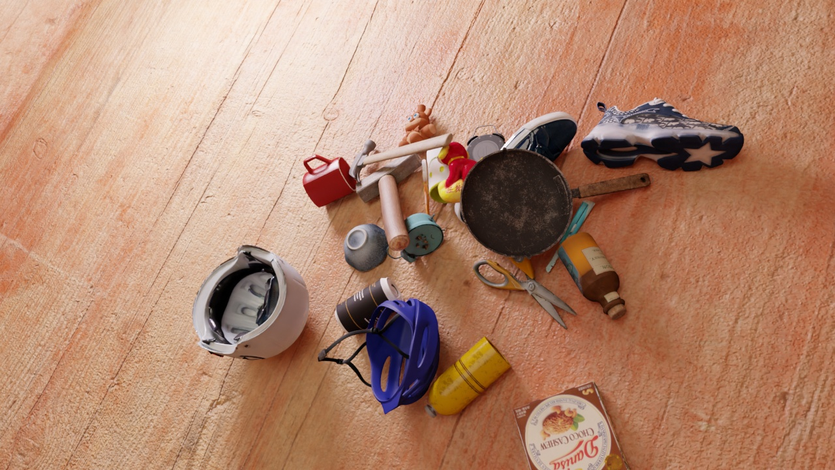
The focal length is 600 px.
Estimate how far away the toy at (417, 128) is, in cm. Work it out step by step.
Edge pixels: (418, 104), (418, 141)
Real span across the view ~ 8.3 cm
Span in the image = 141 - 104 = 37 px
Distance = focal length * real span / span in the image = 600 * 8.3 / 37 = 134.6 cm
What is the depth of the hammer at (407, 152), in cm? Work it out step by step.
Edge pixels: (350, 175), (451, 134)
Real span across the view ~ 23.2 cm
Span in the image = sqrt((451 - 350)**2 + (175 - 134)**2) = 109 px
Distance = focal length * real span / span in the image = 600 * 23.2 / 109 = 127.7 cm
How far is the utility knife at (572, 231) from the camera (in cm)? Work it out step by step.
Edge pixels: (589, 201), (546, 271)
Real span across the view ~ 15.4 cm
Span in the image = sqrt((589 - 546)**2 + (271 - 201)**2) = 82 px
Distance = focal length * real span / span in the image = 600 * 15.4 / 82 = 112.7 cm
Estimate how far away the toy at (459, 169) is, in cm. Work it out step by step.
Edge pixels: (462, 145), (440, 197)
Real span across the view ~ 11.0 cm
Span in the image = sqrt((462 - 440)**2 + (197 - 145)**2) = 56 px
Distance = focal length * real span / span in the image = 600 * 11.0 / 56 = 117.9 cm
